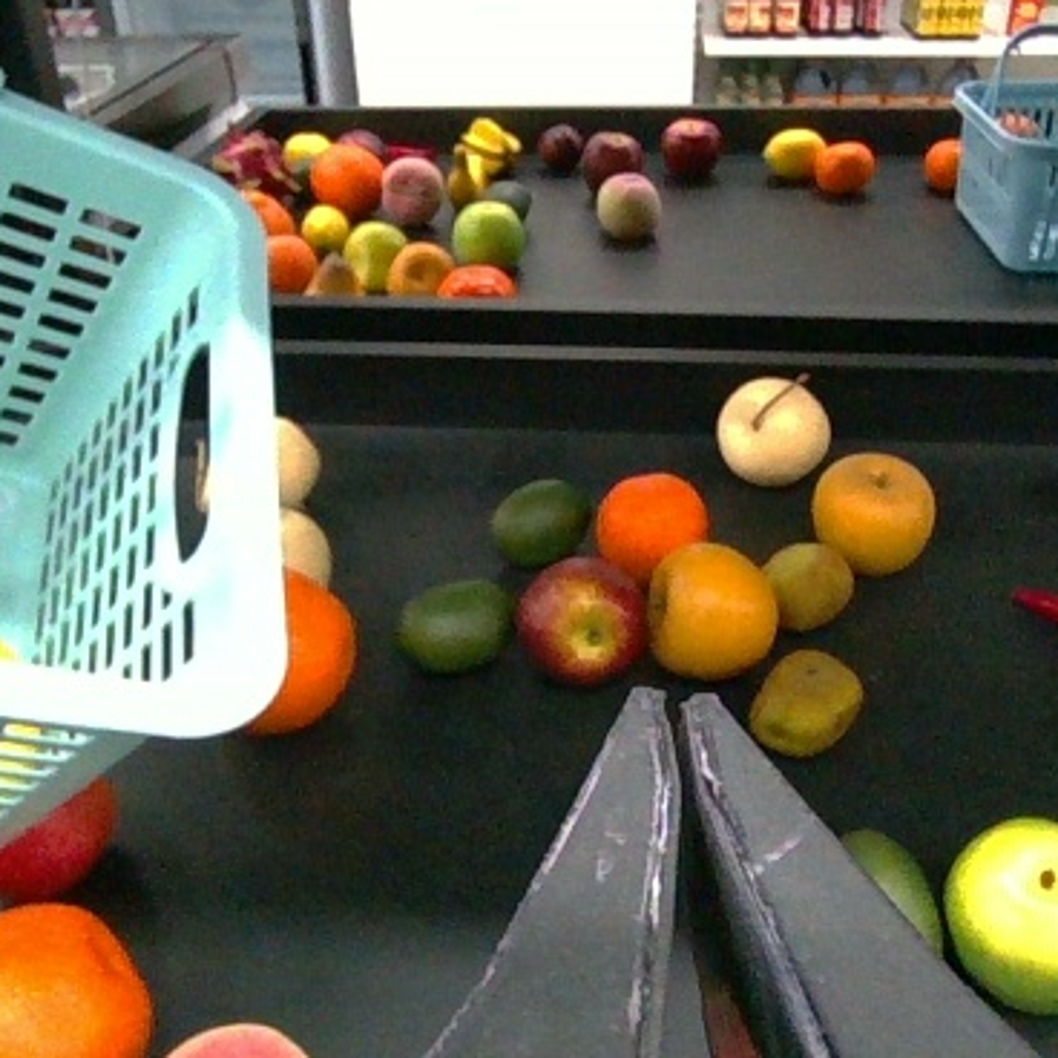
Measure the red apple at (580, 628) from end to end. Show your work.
True size ≈ 8.3 cm
Edges: (580, 556), (580, 685)
Apparent size = 685 - 556 = 129 px
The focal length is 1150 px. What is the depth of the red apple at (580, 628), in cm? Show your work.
Depth = focal length * true size / apparent size = 1150 * 8.3 / 129 = 74.0 cm
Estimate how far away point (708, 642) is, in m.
0.702
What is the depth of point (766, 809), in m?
0.081
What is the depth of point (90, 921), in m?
0.500
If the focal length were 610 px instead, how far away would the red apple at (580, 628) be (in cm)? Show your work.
Depth = focal length * true size / apparent size = 610 * 8.3 / 129 = 39.2 cm
